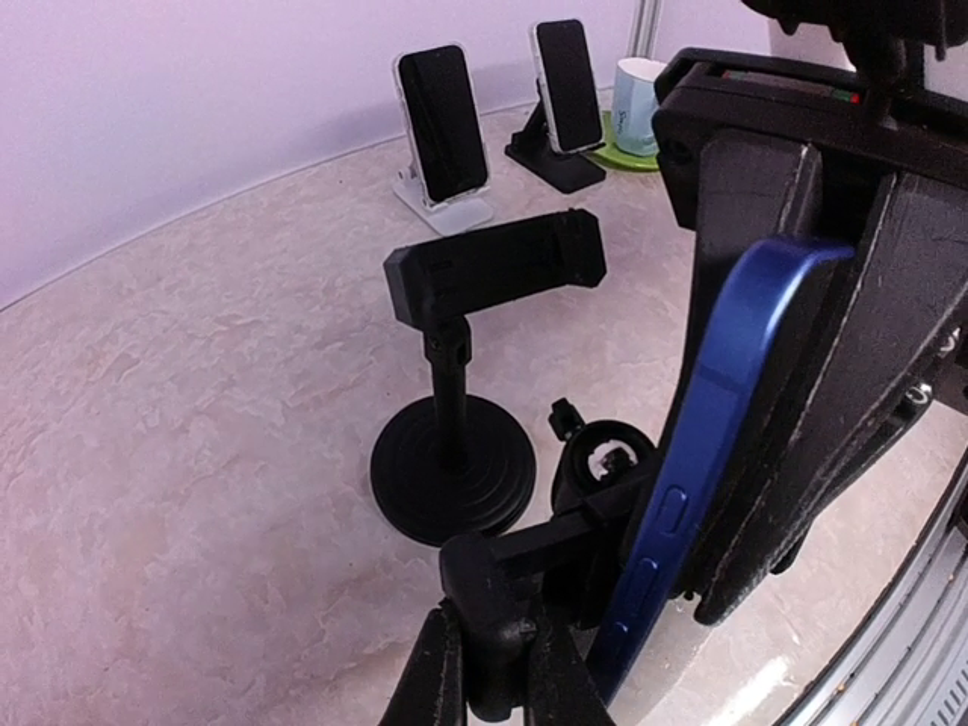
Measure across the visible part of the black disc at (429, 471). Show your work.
Real span: about 10.9 cm
Endpoints: (371, 474), (534, 468)
Span in the image = sqrt((534 - 371)^2 + (474 - 468)^2) = 163 px
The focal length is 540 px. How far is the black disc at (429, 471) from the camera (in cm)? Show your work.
Distance = focal length * real span / span in the image = 540 * 10.9 / 163 = 36.1 cm
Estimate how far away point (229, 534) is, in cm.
32.4
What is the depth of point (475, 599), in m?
0.079
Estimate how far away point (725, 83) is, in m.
0.090
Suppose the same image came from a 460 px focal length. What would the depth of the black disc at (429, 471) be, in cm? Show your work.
Distance = focal length * real span / span in the image = 460 * 10.9 / 163 = 30.8 cm
